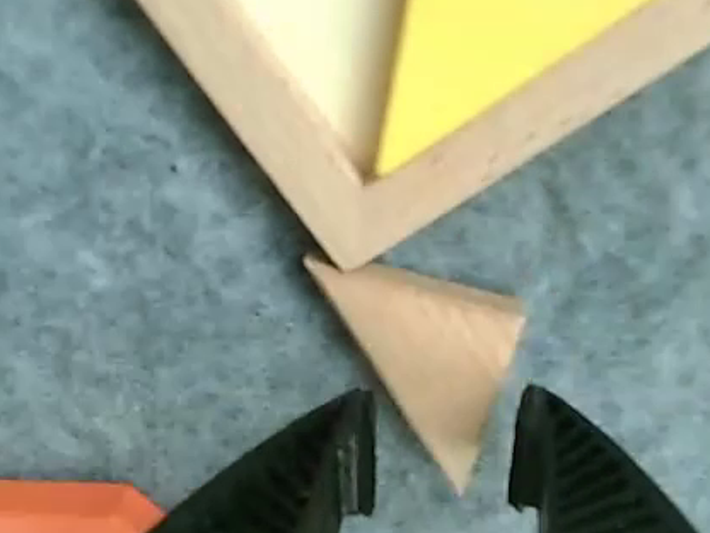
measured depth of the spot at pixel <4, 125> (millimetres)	117
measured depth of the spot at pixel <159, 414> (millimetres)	134
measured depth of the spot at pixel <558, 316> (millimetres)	123
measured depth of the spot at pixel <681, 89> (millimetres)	109
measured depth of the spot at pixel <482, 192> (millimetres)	117
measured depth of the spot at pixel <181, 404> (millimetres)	133
